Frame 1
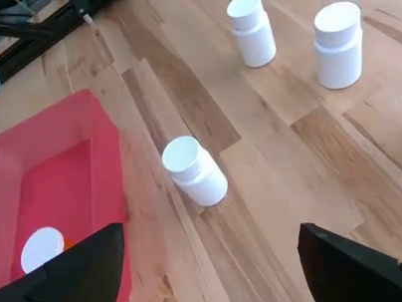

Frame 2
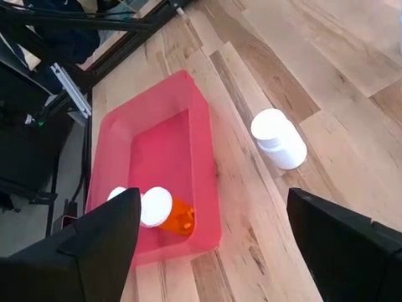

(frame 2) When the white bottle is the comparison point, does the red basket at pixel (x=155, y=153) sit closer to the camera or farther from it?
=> farther
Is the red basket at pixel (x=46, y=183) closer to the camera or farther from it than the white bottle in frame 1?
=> farther
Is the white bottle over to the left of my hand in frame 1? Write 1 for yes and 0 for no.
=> 0
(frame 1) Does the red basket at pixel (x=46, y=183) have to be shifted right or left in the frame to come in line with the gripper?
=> right
